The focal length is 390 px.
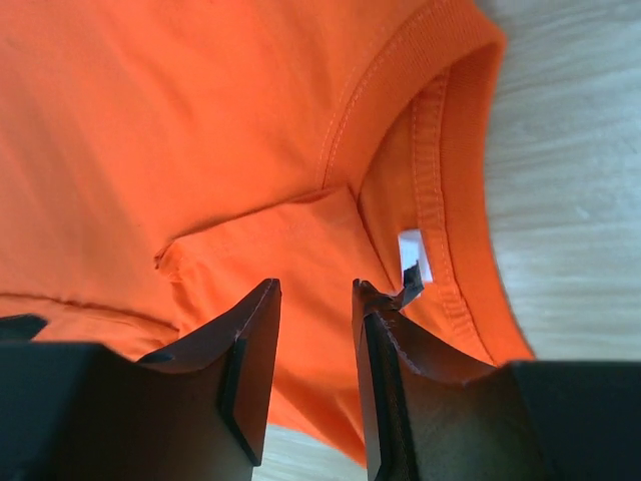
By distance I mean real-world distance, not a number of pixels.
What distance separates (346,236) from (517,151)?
8.1 centimetres

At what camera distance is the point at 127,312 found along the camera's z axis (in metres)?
0.320

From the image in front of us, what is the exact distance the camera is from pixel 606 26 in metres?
0.115

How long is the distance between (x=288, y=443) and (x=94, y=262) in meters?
0.208

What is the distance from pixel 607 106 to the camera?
0.123 m

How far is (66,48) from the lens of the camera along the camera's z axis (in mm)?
220

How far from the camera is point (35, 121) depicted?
264mm

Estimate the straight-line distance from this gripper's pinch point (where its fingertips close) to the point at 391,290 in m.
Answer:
0.054

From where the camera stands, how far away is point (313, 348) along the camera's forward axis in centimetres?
23.2

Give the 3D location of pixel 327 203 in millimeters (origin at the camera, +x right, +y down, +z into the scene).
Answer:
(2, -17, 180)

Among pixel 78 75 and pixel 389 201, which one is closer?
pixel 389 201

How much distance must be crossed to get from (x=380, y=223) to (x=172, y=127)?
12.2 centimetres

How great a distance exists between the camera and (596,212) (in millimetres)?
137

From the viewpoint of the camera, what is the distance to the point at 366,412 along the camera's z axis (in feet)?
0.360

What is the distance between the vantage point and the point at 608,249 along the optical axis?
0.459 feet

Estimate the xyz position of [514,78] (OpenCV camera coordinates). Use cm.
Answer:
(6.5, -5.4, 13.1)

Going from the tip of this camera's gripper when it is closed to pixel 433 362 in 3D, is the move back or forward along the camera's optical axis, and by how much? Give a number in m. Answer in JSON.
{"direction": "back", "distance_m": 0.076}

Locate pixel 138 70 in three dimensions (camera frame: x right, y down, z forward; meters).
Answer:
(-0.096, -0.088, 0.203)

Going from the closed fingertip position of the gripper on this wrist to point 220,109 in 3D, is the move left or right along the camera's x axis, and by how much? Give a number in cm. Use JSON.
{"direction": "left", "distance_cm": 4.6}

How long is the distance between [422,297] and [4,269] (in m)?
0.432

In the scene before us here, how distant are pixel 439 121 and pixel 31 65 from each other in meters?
0.251

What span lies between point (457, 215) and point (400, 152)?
0.035m

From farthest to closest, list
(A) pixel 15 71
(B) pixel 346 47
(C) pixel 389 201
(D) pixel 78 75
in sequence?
1. (A) pixel 15 71
2. (D) pixel 78 75
3. (C) pixel 389 201
4. (B) pixel 346 47

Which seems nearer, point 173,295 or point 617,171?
point 617,171

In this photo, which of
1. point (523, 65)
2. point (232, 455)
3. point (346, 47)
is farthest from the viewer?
point (346, 47)

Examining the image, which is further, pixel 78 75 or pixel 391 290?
pixel 78 75

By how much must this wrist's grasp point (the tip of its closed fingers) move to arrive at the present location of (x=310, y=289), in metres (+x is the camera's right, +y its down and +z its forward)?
(-0.003, 0.009, 0.064)
